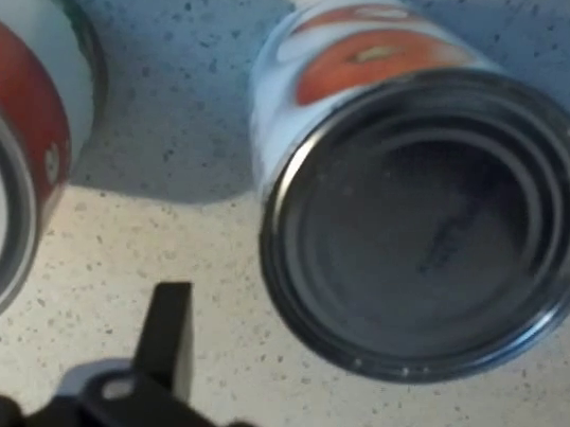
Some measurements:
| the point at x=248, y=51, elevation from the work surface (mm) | 0 |
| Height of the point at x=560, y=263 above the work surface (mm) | 112 |
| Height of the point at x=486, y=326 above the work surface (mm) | 113 |
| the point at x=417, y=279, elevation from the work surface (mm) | 112 |
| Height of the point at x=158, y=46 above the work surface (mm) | 0 |
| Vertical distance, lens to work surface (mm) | 258 |
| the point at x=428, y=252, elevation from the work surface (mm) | 112 |
